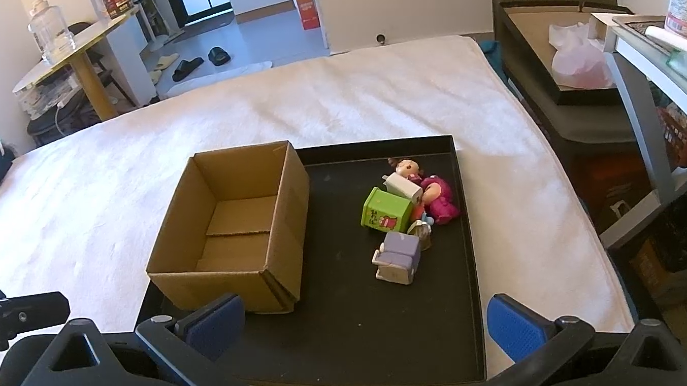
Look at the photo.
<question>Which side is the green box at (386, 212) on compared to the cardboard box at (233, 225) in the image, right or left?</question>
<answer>right</answer>
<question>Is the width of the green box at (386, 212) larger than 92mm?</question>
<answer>No</answer>
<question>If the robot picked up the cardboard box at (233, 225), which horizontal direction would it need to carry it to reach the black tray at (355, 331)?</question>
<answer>right</answer>
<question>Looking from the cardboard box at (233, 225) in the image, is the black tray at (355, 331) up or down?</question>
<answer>down</answer>
